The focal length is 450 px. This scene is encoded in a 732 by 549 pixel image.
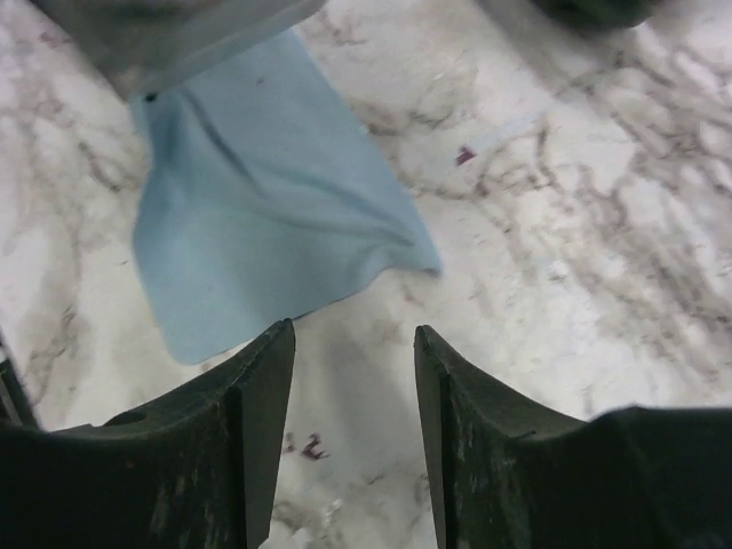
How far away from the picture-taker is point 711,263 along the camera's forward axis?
0.18 m

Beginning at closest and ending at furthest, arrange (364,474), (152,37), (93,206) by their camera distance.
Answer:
(152,37), (364,474), (93,206)

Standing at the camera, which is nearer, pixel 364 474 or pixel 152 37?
pixel 152 37

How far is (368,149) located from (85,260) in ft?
0.43

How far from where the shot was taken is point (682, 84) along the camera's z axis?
0.19m

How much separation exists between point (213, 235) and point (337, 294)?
0.06 m

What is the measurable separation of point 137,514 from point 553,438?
0.05m

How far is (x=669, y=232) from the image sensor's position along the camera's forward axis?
0.604 feet

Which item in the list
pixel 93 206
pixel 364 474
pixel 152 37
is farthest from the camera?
pixel 93 206

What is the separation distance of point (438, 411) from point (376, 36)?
176 millimetres

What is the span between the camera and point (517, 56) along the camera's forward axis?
199 millimetres

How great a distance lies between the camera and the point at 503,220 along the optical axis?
18.8 centimetres

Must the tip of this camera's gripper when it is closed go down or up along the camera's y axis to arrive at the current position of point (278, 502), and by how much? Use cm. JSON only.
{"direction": "down", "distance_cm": 6.8}

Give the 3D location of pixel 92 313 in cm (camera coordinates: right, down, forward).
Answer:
(-11.7, 1.5, 18.8)

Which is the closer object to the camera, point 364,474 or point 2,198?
point 364,474

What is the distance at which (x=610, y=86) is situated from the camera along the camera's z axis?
19.5 centimetres

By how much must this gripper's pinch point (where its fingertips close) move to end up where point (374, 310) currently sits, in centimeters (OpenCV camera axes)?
(0.8, -0.6, 3.5)

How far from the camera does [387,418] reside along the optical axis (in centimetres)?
17.7

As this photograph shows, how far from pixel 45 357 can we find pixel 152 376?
0.156ft

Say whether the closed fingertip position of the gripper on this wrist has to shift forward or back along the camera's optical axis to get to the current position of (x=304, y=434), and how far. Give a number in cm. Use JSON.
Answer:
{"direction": "forward", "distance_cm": 2.8}

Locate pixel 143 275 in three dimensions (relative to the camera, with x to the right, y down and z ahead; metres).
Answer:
(-0.096, -0.001, 0.190)

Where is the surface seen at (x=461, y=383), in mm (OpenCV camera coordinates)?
(19, 22, 92)

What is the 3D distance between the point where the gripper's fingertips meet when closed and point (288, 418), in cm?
5.4

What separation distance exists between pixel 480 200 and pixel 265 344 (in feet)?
0.37

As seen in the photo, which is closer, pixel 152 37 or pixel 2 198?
pixel 152 37

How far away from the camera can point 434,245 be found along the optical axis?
0.613ft

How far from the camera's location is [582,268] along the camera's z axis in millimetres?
183
